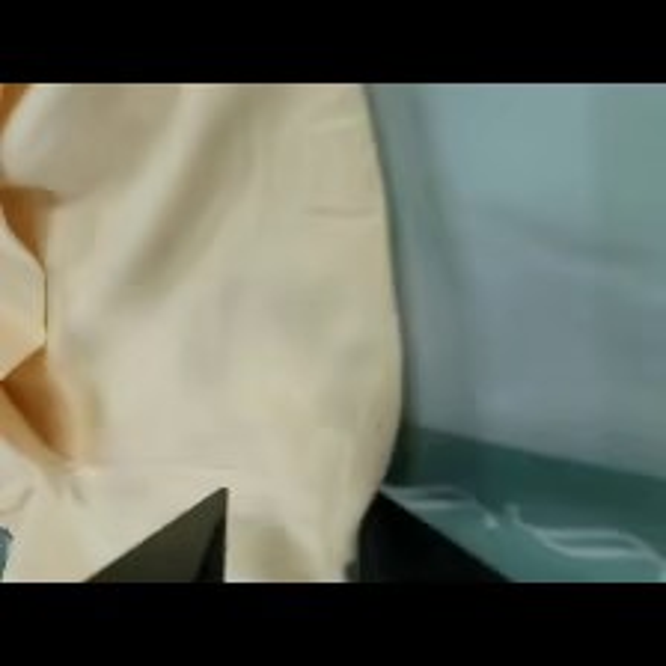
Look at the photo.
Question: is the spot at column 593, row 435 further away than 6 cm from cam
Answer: Yes.

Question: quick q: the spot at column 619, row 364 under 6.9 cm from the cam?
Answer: No.

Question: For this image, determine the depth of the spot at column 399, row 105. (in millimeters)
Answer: Approx. 128 mm.

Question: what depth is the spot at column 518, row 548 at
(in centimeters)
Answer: Approx. 15.6 cm.

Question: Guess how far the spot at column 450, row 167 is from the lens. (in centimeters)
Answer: Approx. 12.7 cm.

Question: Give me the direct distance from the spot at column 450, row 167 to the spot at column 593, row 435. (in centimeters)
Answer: Approx. 5.8 cm.

